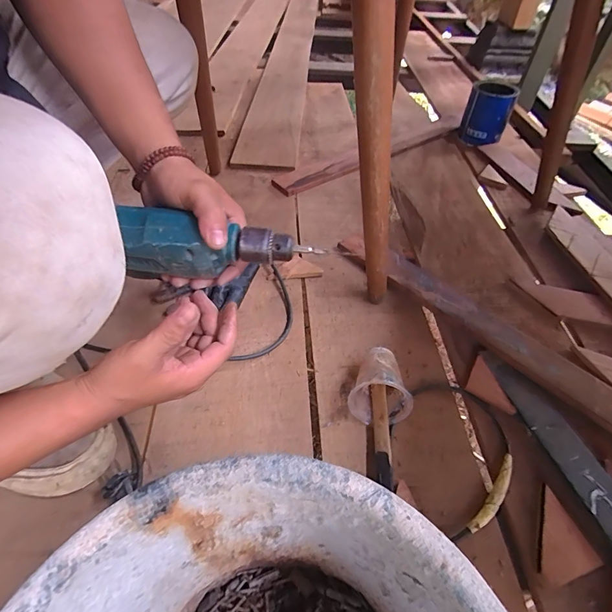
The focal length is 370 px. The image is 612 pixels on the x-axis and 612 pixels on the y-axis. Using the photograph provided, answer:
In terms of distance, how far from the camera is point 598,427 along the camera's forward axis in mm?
430

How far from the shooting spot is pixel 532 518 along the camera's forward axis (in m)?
0.39

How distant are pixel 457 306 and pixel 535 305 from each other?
12.5 cm

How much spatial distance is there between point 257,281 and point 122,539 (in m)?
0.45

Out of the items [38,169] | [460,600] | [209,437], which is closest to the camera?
[38,169]

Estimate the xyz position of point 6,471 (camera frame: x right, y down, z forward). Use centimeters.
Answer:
(-20.9, 11.6, 25.7)

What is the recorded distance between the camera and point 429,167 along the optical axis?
88.6cm

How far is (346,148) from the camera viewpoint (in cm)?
91.6

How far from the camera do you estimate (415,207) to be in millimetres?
772

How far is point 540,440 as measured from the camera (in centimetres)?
42.3

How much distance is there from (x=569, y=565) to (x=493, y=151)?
3.081ft

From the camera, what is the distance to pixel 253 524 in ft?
0.84

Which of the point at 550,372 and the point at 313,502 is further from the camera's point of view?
the point at 550,372

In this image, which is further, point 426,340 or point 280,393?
point 426,340

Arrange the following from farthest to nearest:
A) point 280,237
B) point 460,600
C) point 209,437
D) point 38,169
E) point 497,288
1. point 497,288
2. point 209,437
3. point 280,237
4. point 460,600
5. point 38,169

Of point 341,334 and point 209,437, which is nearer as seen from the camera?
point 209,437

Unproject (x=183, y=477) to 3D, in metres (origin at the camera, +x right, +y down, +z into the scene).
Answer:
(-0.070, 0.098, 0.210)

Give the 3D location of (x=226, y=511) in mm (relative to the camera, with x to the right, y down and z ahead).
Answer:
(-51, 132, 237)

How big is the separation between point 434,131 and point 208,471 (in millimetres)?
1077

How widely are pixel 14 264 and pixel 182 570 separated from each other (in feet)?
0.79

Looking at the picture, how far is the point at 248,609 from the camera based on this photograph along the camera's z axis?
1.030 ft

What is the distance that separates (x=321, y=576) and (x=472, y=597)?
174 mm

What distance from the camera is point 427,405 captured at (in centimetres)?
46.9
